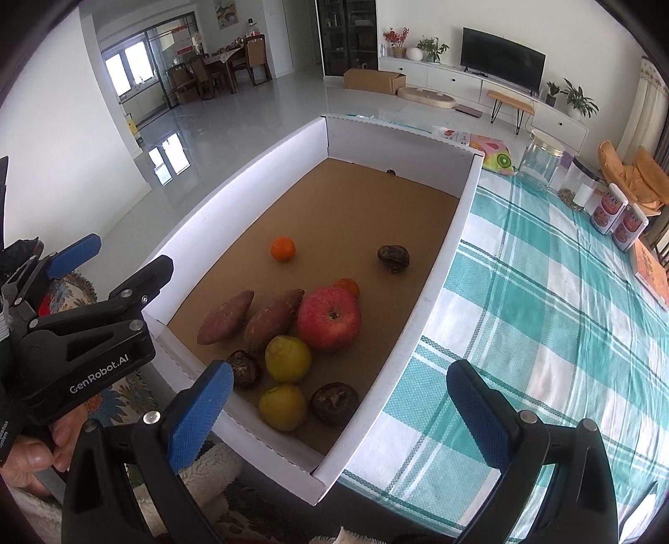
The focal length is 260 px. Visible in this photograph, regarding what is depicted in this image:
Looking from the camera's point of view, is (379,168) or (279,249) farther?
(379,168)

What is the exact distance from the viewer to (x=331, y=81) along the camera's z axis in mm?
2543

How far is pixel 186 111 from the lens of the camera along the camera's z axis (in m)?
2.775

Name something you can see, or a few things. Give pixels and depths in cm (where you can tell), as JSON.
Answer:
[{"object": "white cardboard box", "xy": [435, 289], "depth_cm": 20.9}, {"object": "tangerine", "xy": [283, 248], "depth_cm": 33.8}, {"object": "red apple", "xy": [329, 318], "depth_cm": 24.9}, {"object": "teal checked tablecloth", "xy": [544, 301], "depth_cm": 29.6}, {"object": "book", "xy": [652, 272]}]

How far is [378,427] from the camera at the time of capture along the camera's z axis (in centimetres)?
24.1

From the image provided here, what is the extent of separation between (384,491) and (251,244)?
372mm

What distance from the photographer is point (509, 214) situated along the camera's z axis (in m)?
0.392

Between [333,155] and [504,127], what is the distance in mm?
2405

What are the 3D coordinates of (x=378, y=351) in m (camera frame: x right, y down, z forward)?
(0.044, 0.071, 0.280)

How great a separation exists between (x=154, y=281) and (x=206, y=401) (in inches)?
3.18

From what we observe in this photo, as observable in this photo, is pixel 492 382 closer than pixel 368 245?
Yes

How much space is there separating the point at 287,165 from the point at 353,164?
0.463 feet

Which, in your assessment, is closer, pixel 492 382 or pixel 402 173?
pixel 492 382

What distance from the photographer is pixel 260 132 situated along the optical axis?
6.182 feet

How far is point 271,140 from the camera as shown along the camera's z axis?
5.829ft

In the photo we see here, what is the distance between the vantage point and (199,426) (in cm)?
7.3

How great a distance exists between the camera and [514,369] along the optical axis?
255mm

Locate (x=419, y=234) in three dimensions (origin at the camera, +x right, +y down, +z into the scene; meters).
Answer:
(0.120, -0.079, 0.364)
